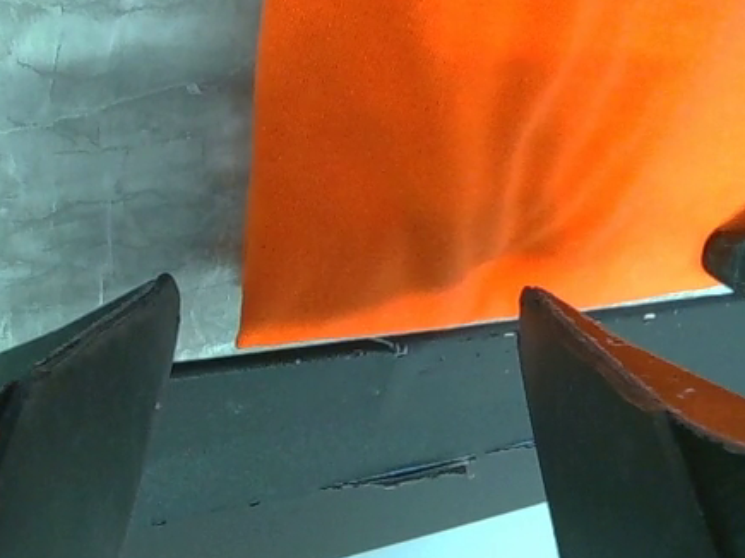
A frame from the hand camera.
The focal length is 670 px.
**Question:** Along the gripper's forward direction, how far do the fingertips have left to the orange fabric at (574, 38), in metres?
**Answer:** Close to 0.042 m.

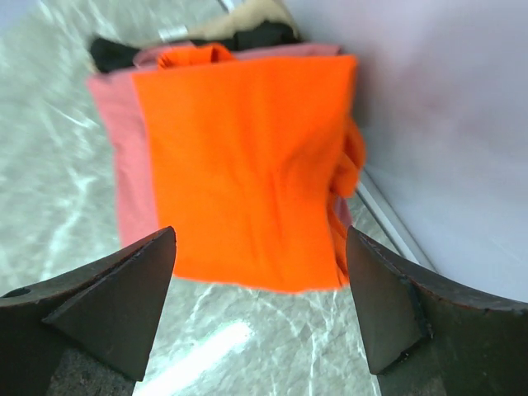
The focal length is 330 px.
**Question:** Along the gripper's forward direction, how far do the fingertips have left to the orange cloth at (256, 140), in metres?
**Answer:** Close to 0.104 m.

